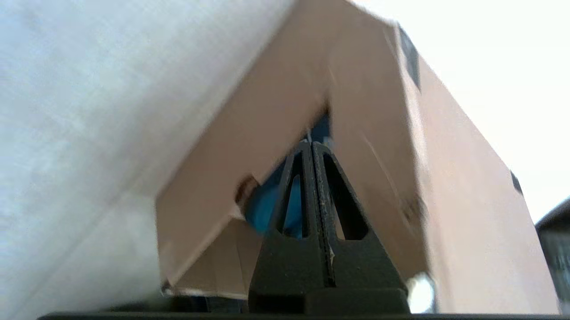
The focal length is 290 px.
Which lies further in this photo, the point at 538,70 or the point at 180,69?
the point at 538,70

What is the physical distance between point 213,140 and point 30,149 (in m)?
0.172

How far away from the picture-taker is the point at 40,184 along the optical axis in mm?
302

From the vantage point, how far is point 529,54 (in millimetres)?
378

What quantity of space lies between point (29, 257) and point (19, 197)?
0.110 metres

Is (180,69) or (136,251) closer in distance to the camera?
(180,69)

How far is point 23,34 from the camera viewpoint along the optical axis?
0.216 meters

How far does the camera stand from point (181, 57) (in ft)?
0.887

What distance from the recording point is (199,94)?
0.304 metres

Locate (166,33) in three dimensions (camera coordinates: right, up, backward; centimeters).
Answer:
(-10.3, 11.4, -25.0)

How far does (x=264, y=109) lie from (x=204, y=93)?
0.083m

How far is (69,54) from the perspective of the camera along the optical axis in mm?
235

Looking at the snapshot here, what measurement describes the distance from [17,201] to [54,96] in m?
0.139

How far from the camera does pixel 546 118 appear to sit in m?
0.508

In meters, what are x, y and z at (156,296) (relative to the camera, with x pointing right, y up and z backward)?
(-0.234, -0.242, -0.522)

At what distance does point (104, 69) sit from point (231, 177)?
0.146 meters

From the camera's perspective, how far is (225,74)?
300 mm

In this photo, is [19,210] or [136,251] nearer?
[19,210]

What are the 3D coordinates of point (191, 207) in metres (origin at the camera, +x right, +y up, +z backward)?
(-0.099, -0.047, -0.307)

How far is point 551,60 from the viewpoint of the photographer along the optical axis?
15.60 inches

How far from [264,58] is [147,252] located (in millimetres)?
342
